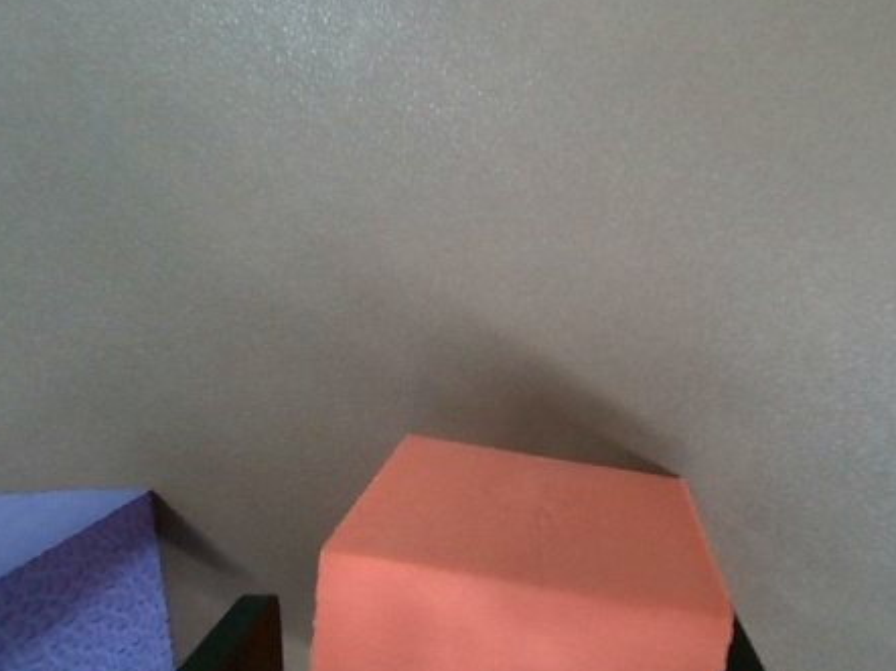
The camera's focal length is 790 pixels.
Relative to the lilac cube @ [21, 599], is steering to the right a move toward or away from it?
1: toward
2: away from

2

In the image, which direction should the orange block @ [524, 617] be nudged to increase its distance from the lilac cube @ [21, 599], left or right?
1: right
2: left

1

